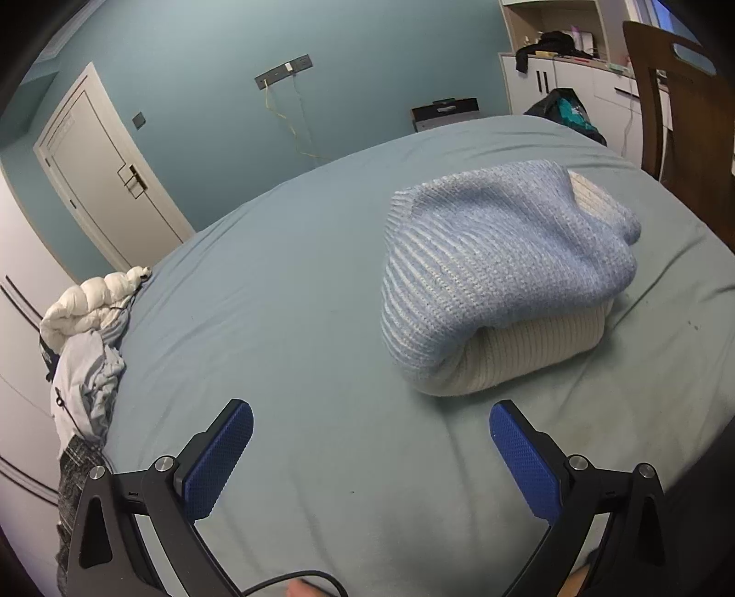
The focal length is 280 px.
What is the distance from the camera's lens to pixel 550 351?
0.648ft

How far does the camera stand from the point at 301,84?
1.15 meters

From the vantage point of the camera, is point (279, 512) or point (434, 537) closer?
point (434, 537)

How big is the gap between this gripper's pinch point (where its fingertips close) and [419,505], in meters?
0.13

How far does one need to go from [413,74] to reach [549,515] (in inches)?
73.30

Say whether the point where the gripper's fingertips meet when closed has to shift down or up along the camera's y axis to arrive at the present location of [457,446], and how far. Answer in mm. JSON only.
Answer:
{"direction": "down", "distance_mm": 69}

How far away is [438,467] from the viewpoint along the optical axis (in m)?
0.20

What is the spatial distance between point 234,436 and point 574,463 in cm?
11.7

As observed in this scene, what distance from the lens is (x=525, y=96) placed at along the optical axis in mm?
1157

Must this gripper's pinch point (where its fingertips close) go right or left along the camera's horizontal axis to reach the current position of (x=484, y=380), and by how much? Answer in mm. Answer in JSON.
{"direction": "right", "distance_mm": 89}

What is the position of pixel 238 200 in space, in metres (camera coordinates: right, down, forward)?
(-0.881, -0.755, 1.580)

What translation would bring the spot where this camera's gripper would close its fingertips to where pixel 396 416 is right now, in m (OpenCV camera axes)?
(0.020, 0.053, 0.108)

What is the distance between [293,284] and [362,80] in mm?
1509

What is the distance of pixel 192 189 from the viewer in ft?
4.71

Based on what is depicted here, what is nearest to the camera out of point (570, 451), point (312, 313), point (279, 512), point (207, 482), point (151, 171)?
point (207, 482)

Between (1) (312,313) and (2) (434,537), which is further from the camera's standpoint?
(1) (312,313)

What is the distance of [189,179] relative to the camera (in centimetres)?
138.2

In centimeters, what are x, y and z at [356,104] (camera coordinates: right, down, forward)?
(-10.0, -122.8, 129.5)

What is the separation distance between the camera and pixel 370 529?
0.18m

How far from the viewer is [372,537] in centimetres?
17.8

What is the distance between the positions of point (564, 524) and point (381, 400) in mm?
216

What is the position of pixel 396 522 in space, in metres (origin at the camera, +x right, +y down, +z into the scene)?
(0.018, 0.163, 0.182)

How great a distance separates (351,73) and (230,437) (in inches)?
69.46

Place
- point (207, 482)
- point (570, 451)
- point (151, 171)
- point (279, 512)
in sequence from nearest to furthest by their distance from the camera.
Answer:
1. point (207, 482)
2. point (570, 451)
3. point (279, 512)
4. point (151, 171)

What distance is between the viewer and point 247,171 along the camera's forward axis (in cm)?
146.4

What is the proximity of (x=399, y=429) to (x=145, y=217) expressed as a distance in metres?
2.17

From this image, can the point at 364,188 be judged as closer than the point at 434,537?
No
